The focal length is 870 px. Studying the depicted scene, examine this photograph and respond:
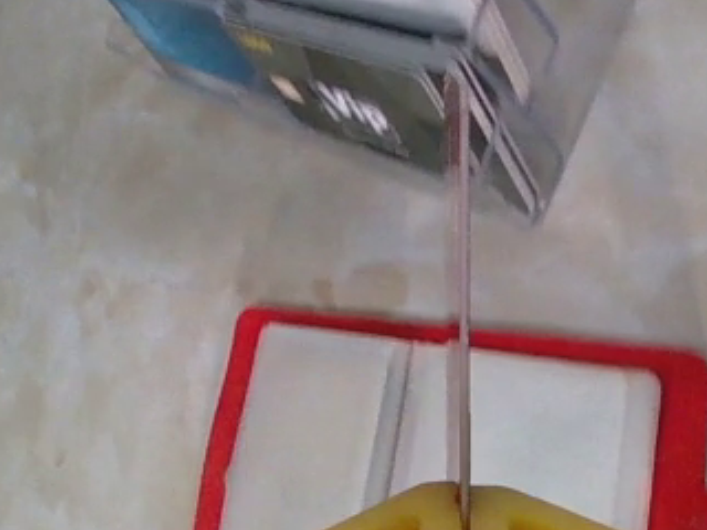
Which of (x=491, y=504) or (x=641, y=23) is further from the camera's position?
(x=641, y=23)

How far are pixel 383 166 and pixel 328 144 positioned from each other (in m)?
0.028

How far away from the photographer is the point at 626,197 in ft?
0.699

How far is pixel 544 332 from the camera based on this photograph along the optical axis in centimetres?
22.1

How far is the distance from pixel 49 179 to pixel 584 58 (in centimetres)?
27.5

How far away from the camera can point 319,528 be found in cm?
24.7

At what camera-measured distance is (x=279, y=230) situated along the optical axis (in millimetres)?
298

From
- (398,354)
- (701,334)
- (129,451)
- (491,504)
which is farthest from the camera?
(129,451)

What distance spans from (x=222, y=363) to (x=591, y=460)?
14.3 cm

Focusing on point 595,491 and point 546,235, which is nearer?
point 595,491

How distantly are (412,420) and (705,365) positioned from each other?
0.256 feet

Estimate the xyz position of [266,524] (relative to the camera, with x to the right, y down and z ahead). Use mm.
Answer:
(-25, 76, 267)

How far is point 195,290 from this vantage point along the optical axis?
321 mm

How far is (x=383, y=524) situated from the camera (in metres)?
0.083

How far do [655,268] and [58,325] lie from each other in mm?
261

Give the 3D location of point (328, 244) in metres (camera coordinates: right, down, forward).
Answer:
(-0.008, -0.007, 0.281)

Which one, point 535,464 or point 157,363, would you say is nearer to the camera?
point 535,464

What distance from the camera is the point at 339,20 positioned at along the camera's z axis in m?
0.226

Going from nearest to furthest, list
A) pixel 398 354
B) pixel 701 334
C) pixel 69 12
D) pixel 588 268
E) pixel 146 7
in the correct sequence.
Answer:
pixel 701 334
pixel 588 268
pixel 398 354
pixel 146 7
pixel 69 12

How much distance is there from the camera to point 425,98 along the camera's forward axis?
207mm

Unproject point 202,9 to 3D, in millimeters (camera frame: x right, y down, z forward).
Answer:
(-45, -77, 263)

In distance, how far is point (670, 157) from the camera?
20.7cm
